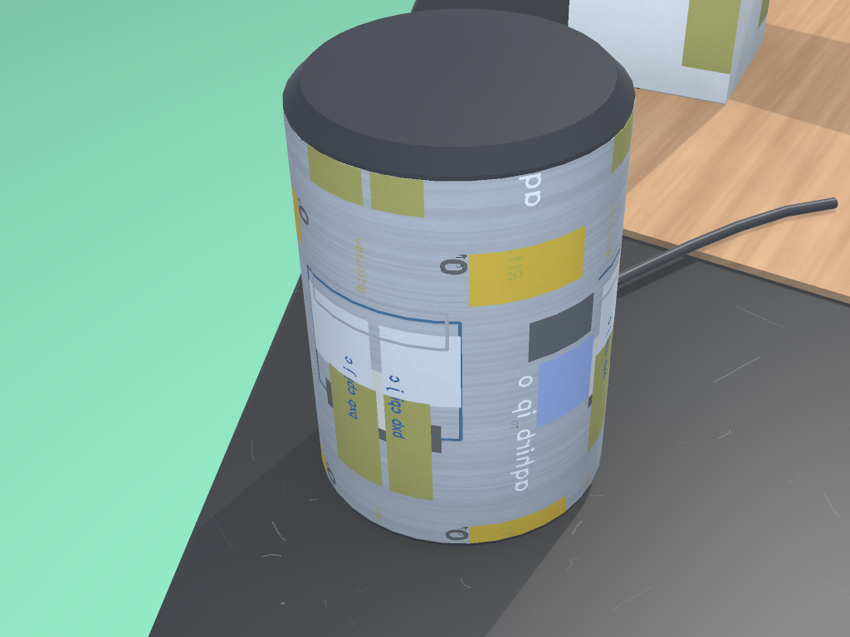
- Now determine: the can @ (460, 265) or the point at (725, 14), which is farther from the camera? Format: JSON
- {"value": "point at (725, 14)"}
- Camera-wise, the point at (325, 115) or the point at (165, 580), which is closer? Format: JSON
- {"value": "point at (325, 115)"}
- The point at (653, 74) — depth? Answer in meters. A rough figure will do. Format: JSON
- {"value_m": 0.46}
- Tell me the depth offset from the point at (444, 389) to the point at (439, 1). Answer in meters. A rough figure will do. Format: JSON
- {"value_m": 0.31}
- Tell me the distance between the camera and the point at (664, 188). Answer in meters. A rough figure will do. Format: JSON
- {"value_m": 0.40}
